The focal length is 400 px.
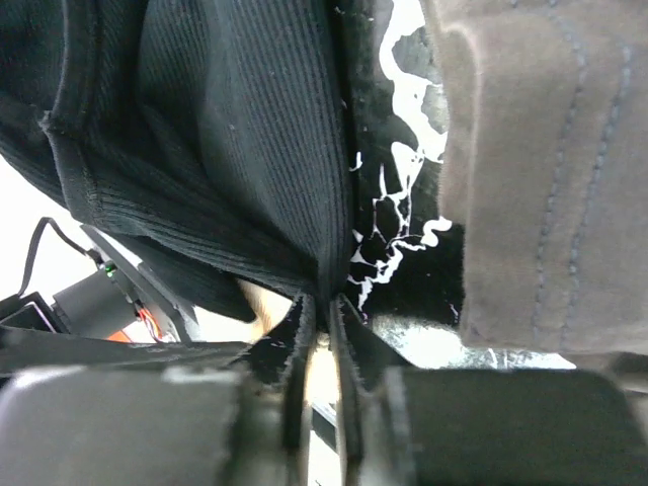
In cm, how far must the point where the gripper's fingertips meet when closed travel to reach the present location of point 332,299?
1.4

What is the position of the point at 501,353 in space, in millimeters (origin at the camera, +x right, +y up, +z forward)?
(47, -29, 107)

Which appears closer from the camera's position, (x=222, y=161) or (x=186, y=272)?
(x=222, y=161)

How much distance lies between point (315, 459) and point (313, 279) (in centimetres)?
18.3

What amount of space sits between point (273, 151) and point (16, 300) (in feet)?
1.074

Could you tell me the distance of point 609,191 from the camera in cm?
5.2

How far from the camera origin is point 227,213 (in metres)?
0.147

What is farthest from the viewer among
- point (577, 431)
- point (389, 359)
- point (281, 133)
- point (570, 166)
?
point (281, 133)

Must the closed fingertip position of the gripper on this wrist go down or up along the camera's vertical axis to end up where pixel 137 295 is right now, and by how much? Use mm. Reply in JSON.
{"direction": "down", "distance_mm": 27}

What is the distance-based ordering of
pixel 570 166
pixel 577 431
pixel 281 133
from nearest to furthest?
pixel 577 431 → pixel 570 166 → pixel 281 133

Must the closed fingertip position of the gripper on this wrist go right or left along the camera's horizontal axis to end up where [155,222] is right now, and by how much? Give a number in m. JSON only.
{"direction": "left", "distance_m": 0.060}

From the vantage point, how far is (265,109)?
110 millimetres

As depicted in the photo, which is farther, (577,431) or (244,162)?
(244,162)

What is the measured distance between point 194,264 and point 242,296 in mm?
25

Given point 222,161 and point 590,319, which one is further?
point 222,161

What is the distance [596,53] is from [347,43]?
6.1 centimetres

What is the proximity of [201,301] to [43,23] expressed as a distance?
0.124m

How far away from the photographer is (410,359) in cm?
8.2

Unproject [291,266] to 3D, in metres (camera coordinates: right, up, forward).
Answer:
(-0.013, -0.007, 0.142)

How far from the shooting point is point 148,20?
0.126 m

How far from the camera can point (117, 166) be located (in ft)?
0.468

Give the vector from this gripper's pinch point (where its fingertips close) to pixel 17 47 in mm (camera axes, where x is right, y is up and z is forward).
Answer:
(-120, 98, 5)

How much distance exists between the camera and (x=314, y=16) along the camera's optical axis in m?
0.091

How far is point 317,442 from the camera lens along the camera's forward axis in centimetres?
25.1

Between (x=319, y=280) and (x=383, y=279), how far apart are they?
0.023m

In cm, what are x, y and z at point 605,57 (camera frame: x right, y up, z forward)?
(3.1, 2.1, 4.4)

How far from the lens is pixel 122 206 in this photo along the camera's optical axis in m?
0.139
